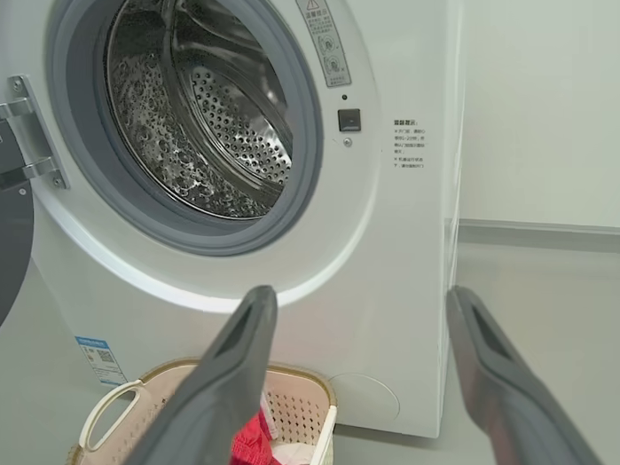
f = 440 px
For my depth test, please say which of the washing machine seen at [389, 313] and the spot at [356, 5] is the farther object.
Answer:
The washing machine seen at [389, 313]
What's the depth to the spot at [378, 371]? Roughly is fine.
Answer:
0.56 meters
What's the camera depth reading for the spot at [85, 190]? Roughly is fine.
Answer:
0.60 meters
Which one is closer up, the spot at [146, 69] or the spot at [433, 199]?
Answer:
The spot at [433, 199]
Which one is closer up, the spot at [310, 79] or the spot at [139, 181]?
Answer:
The spot at [310, 79]
